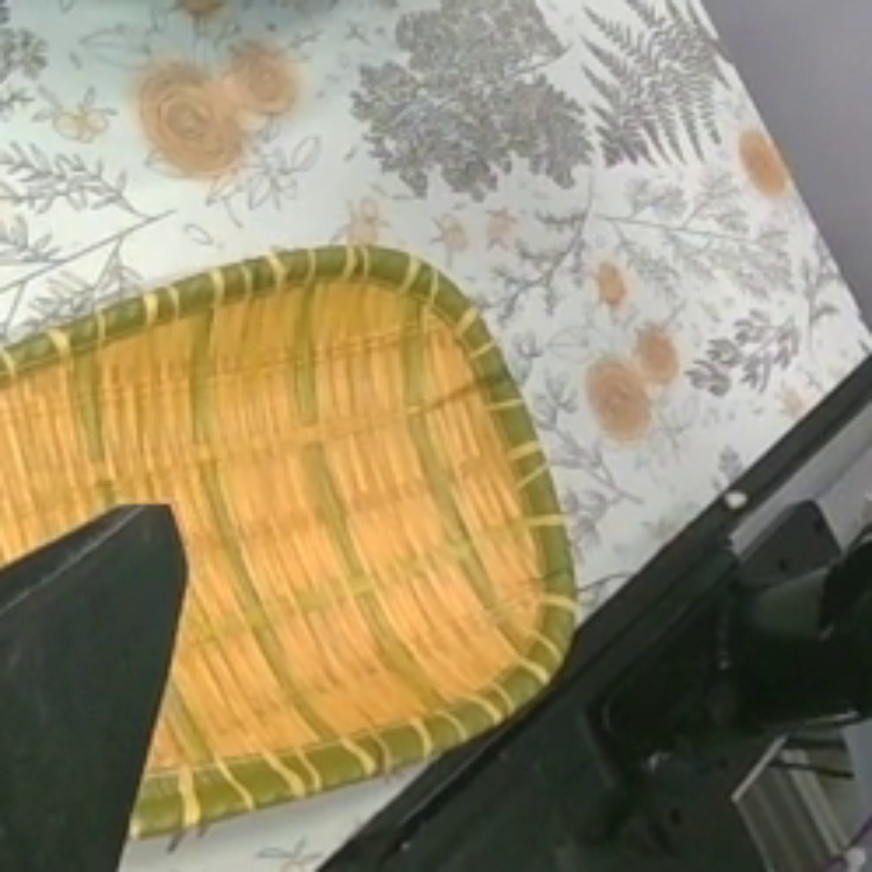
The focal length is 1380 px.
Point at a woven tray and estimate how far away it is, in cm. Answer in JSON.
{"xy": [320, 400], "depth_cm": 47.0}
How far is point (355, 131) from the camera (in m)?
0.538
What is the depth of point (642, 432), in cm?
60.7
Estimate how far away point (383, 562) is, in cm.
47.1
